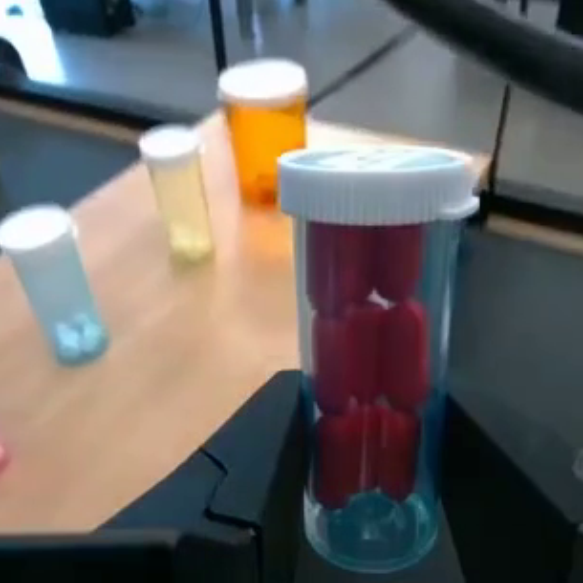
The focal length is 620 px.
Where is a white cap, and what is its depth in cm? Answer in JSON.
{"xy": [377, 186], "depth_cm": 7.7}
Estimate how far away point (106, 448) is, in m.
0.234
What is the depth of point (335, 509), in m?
0.094
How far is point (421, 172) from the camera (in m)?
0.076
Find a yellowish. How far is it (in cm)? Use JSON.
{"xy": [174, 192], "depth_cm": 28.2}
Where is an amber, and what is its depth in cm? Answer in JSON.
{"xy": [262, 127], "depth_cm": 31.2}
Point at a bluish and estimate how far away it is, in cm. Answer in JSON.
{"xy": [54, 283], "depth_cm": 23.2}
